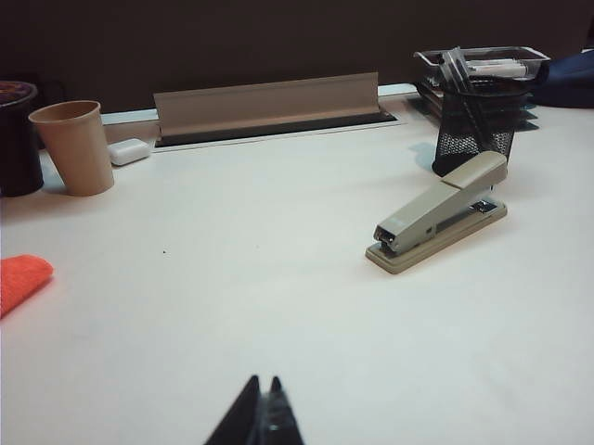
Query: In which direction and by how much should the end effector translate sideways to align with the orange cloth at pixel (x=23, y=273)? (Unit: inches) Format: JSON Positive means right.
Result: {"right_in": -8.9}
Query: Is the stapler at pixel (x=455, y=209) inside 5 inches of the manipulator's finger tips? Format: JSON
Result: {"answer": false}
Query: How much more forward travel do the fingers need to be level with the orange cloth? (Unit: inches) Format: JSON
Result: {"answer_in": 8.6}
